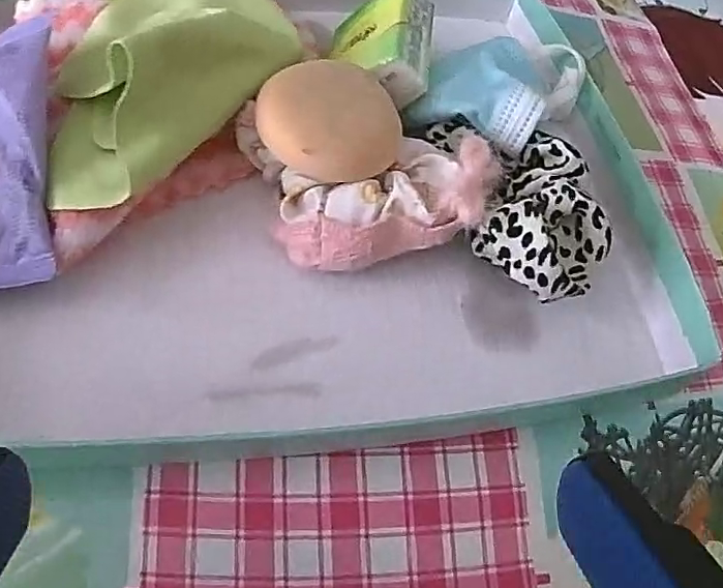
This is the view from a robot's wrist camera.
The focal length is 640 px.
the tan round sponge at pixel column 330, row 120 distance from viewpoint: 20.7 cm
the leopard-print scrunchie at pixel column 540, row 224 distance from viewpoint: 20.2 cm
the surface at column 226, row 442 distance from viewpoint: 17.1 cm
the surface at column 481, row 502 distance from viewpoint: 19.9 cm
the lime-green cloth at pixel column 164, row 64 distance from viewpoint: 19.2 cm
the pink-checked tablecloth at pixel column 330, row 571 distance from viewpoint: 17.9 cm
